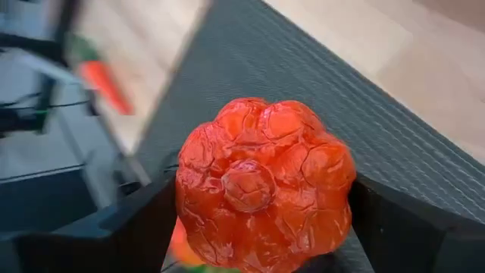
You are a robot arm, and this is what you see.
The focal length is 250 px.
Measured from the camera, the ribbed red-orange pepper is 3.5 inches away.
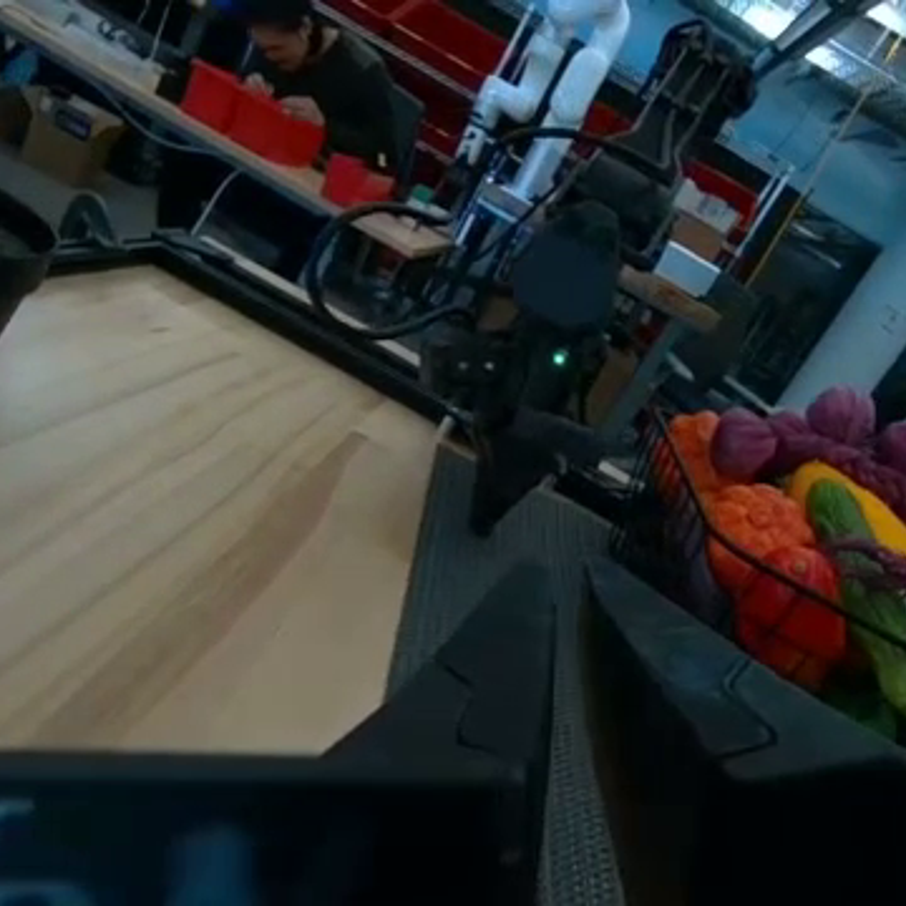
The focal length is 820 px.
Measured from the camera, the red pepper at (786, 625) is 19.0 inches away.
